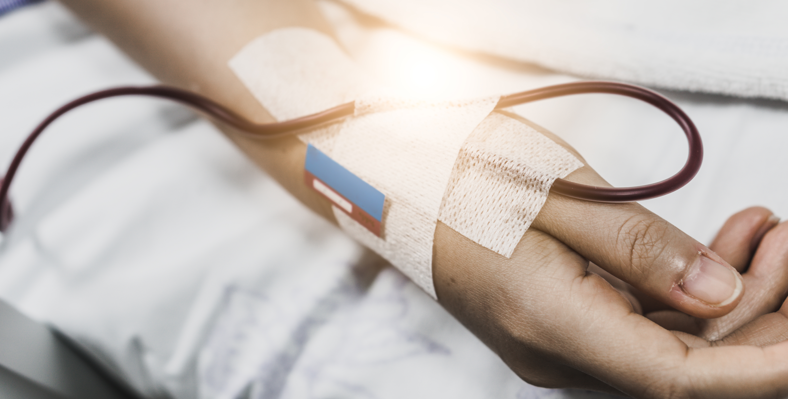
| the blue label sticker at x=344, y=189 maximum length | 3.7 cm |
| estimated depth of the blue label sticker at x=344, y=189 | 18.6 cm |
